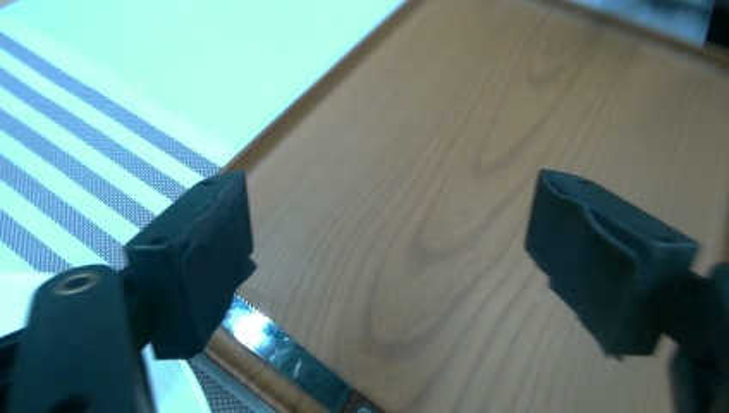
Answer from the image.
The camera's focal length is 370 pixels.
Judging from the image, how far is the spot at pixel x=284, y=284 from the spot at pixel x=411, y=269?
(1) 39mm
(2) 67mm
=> 2
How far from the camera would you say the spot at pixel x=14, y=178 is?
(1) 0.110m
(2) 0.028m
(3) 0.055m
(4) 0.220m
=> 4
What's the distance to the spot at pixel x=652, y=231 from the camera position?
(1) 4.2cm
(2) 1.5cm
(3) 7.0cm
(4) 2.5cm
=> 3
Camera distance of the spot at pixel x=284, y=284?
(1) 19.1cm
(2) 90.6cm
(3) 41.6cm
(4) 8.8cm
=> 1
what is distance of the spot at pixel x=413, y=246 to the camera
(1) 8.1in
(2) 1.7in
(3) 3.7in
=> 1
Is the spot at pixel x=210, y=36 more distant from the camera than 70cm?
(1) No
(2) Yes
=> 1
